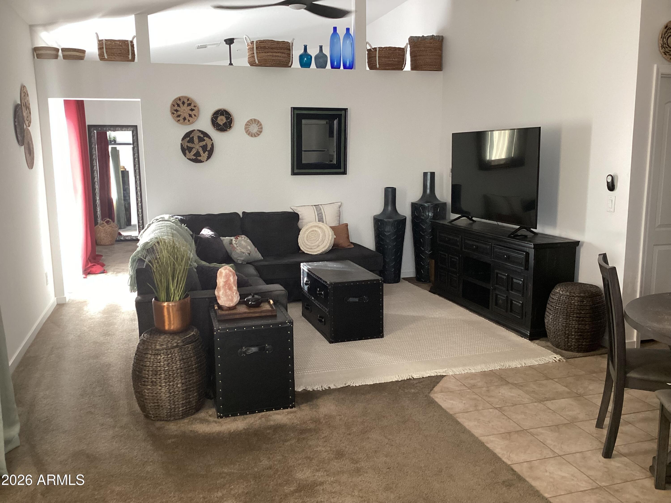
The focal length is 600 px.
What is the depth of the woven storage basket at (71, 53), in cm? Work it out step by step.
Edge pixels: (61, 53), (85, 54)
Real span ~ 23.7 cm
Span in pixels = sqrt((85 - 61)**2 + (54 - 53)**2) = 24 px
Depth = focal length * real span / span in pixels = 600 * 23.7 / 24 = 592.5 cm
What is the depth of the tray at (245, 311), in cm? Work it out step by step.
Edge pixels: (215, 312), (274, 307)
Real span ~ 37.2 cm
Span in pixels = sqrt((274 - 215)**2 + (312 - 307)**2) = 59 px
Depth = focal length * real span / span in pixels = 600 * 37.2 / 59 = 378.3 cm
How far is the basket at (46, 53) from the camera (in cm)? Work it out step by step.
Edge pixels: (33, 50), (59, 51)
Real span ~ 25.7 cm
Span in pixels = sqrt((59 - 33)**2 + (51 - 50)**2) = 26 px
Depth = focal length * real span / span in pixels = 600 * 25.7 / 26 = 593.1 cm
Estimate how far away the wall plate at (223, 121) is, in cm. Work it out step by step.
Edge pixels: (222, 108), (222, 132)
Real span ~ 25.9 cm
Span in pixels = 132 - 108 = 24 px
Depth = focal length * real span / span in pixels = 600 * 25.9 / 24 = 647.5 cm
